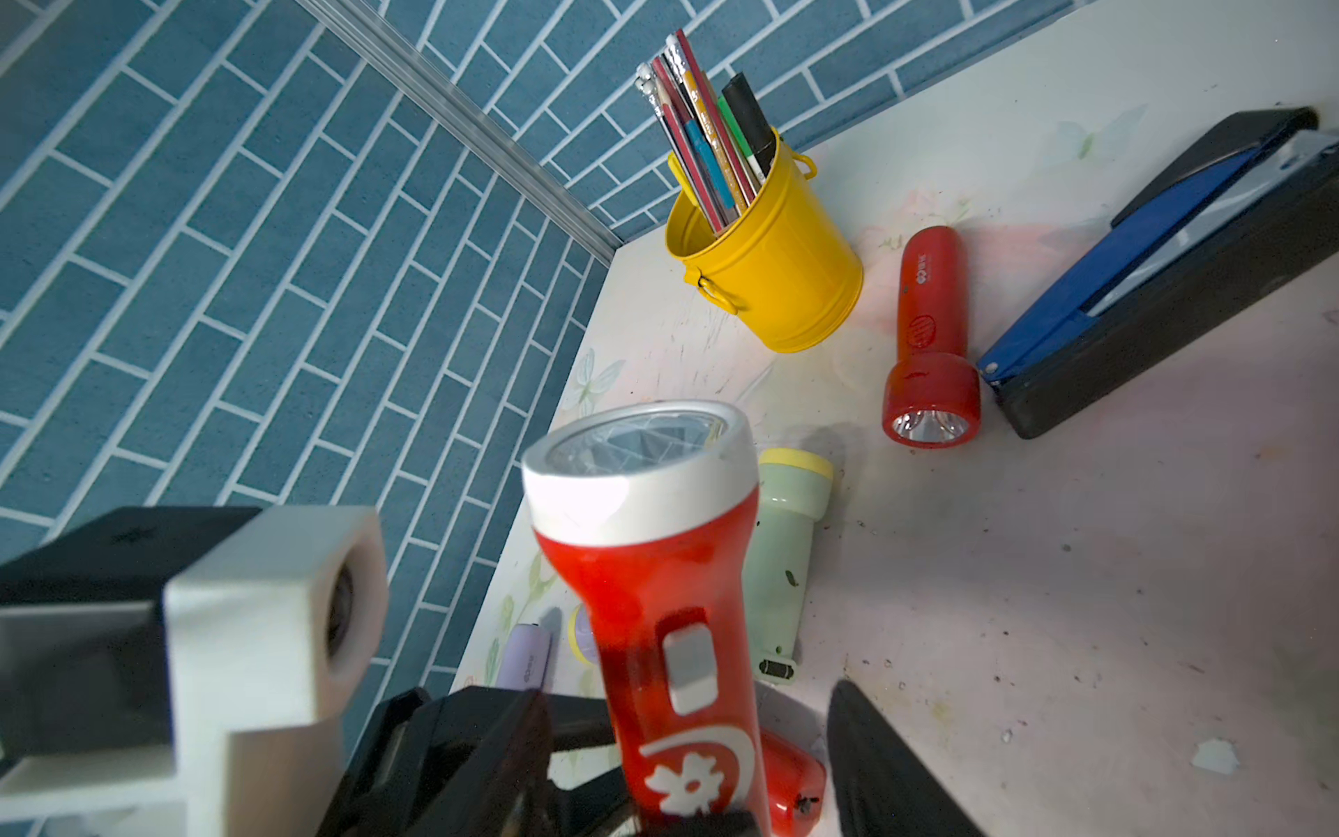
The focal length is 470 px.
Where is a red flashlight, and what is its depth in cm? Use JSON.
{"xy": [932, 393], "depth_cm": 23.4}
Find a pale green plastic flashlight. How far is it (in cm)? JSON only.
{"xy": [797, 472], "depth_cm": 27.3}
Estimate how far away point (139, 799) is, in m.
0.08
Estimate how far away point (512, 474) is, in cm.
65.1
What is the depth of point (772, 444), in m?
0.35
